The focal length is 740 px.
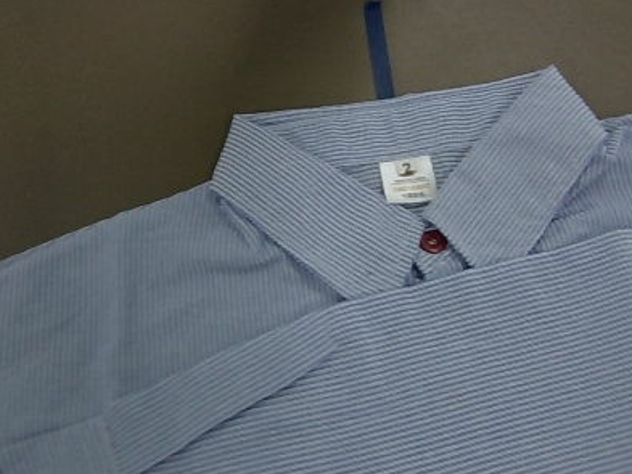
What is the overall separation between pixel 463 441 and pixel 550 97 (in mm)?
172

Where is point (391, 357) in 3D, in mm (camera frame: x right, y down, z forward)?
(33, 53, 329)

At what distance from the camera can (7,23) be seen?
0.415 metres

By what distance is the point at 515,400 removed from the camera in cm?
31.9

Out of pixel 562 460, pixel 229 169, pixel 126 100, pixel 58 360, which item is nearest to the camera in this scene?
pixel 562 460

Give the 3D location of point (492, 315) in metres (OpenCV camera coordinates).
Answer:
(0.079, 0.035, 0.333)

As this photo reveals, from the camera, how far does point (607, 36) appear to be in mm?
393

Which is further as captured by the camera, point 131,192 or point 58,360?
point 131,192

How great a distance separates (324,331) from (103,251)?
4.44 inches

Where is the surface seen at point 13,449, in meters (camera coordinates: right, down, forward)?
(-0.129, 0.090, 0.323)

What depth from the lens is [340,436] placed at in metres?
0.317

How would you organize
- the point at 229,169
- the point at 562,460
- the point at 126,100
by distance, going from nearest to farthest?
the point at 562,460, the point at 229,169, the point at 126,100

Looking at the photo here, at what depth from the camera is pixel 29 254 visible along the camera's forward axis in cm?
35.7

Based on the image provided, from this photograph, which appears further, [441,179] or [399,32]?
[399,32]

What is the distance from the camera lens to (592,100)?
37.9 centimetres

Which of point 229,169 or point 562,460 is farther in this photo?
point 229,169

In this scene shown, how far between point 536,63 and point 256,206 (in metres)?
0.168

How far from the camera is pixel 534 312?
0.333 m

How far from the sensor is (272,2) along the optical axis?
0.410m

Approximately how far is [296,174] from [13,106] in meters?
0.160

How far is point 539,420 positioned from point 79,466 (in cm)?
19.4

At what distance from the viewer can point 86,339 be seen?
343mm

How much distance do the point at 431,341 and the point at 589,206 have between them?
0.104m
